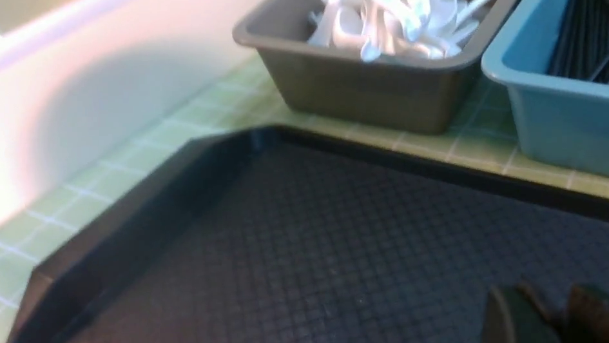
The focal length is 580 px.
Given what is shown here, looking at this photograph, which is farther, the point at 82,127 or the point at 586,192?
the point at 82,127

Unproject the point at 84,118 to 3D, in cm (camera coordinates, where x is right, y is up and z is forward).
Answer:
(-20.0, 4.8, 54.1)

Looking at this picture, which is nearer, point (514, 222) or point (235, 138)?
point (514, 222)

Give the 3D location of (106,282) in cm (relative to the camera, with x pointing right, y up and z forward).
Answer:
(-14.6, -8.2, 43.8)

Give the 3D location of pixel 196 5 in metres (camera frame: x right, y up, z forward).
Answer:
(-0.107, 0.165, 0.587)

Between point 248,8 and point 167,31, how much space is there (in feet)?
0.366

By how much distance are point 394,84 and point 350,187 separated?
0.306ft

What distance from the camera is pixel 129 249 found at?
0.453 m

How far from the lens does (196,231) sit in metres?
0.472

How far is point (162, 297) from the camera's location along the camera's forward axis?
42.3 centimetres

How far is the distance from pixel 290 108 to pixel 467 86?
176mm

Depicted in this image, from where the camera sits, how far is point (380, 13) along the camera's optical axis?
1.718ft

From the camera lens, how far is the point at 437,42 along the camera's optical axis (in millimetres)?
473

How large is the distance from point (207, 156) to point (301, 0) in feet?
0.666

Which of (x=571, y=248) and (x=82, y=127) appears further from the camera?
(x=82, y=127)

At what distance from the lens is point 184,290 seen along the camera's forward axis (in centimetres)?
42.4

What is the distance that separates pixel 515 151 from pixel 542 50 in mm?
93

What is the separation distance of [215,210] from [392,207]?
0.483 feet

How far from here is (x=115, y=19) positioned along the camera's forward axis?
521 mm

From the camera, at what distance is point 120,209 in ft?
1.517

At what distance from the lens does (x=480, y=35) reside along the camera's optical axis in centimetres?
45.3
